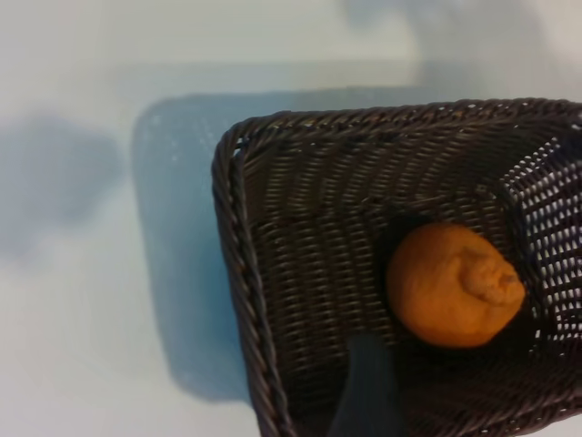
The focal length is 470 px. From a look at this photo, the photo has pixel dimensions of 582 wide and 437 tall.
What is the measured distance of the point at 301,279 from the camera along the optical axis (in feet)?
0.90

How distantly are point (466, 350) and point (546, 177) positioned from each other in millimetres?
125

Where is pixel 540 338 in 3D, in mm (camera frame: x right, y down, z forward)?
(156, 83, 303)

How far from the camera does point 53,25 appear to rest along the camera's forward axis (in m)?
0.25

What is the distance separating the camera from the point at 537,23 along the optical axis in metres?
0.41

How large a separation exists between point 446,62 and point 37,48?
0.27m

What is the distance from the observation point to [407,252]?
0.28 meters

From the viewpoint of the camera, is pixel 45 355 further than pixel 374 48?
No

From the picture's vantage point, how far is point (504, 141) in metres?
0.29

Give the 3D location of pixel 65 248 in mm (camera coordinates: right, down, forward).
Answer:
(-114, 20, 236)

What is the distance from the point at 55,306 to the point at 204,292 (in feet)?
0.24

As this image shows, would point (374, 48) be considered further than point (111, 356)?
Yes

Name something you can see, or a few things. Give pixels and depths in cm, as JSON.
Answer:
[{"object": "basket", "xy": [238, 237], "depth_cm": 21.3}, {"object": "orange", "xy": [452, 285], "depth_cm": 25.7}]

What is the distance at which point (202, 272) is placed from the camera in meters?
0.26

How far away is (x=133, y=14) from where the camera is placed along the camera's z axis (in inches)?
10.63

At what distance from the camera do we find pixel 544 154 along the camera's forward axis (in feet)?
1.03

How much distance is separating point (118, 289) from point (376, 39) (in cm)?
23.8
